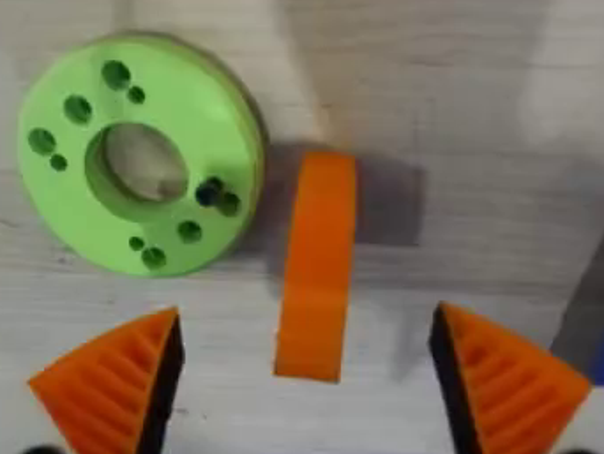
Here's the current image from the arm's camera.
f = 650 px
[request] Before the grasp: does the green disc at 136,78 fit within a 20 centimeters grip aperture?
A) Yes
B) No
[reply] A) Yes
